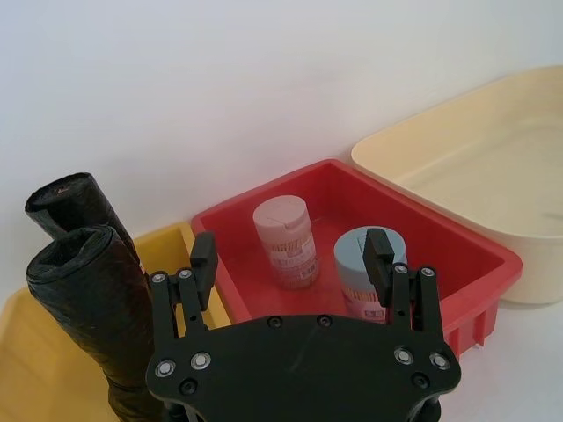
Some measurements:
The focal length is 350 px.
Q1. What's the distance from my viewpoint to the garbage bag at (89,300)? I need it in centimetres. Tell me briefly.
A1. Along the camera's viewing axis, the garbage bag at (89,300) is 16.9 centimetres out.

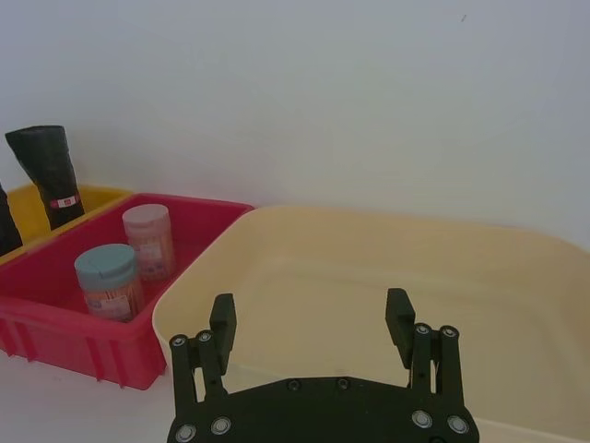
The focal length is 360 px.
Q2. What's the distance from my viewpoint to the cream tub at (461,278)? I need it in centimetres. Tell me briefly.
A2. Along the camera's viewing axis, the cream tub at (461,278) is 37.3 centimetres out.

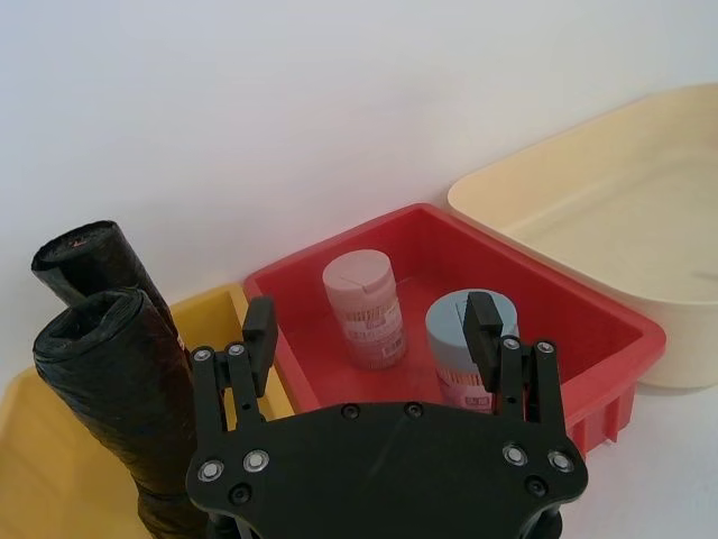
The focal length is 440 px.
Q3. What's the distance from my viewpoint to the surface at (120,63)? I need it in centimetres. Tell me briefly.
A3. Along the camera's viewing axis, the surface at (120,63) is 30.0 centimetres out.

